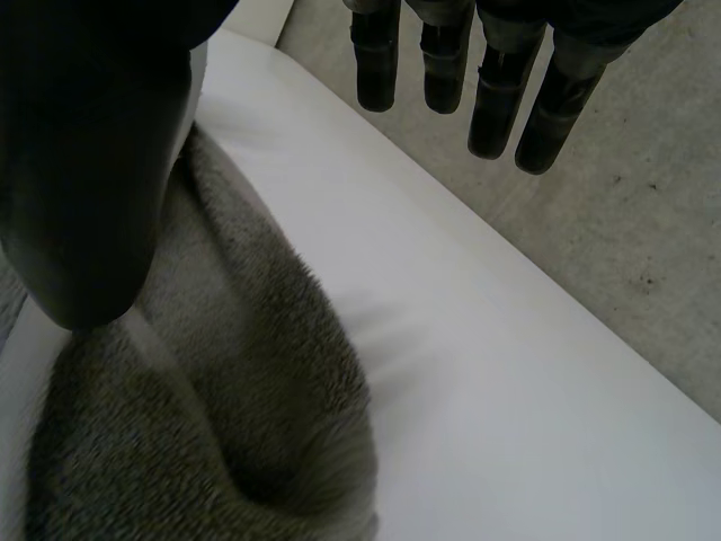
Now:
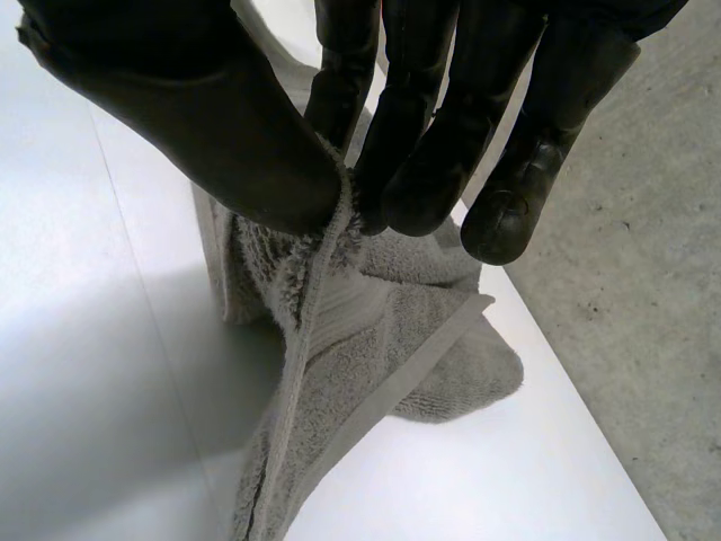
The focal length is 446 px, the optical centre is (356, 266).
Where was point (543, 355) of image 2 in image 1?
[612, 344]
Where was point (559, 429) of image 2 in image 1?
[662, 418]
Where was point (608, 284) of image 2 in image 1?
[655, 251]
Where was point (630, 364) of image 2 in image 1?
[708, 328]
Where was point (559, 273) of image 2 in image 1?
[598, 255]
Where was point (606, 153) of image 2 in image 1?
[607, 124]
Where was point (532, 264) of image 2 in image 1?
[566, 254]
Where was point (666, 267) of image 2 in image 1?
[710, 217]
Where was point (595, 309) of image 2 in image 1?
[649, 281]
